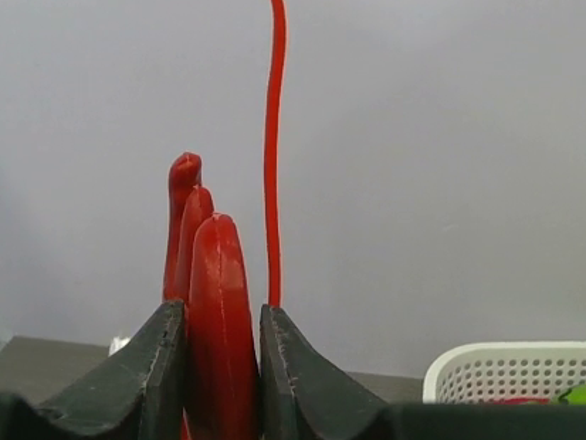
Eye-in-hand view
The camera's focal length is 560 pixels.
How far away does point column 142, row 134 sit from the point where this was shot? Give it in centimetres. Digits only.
59.0

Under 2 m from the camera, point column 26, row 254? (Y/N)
Y

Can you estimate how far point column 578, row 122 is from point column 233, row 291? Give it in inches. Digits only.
18.6

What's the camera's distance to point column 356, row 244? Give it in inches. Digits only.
23.9

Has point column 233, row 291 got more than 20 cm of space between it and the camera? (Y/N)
N

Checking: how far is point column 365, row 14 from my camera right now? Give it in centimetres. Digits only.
49.4

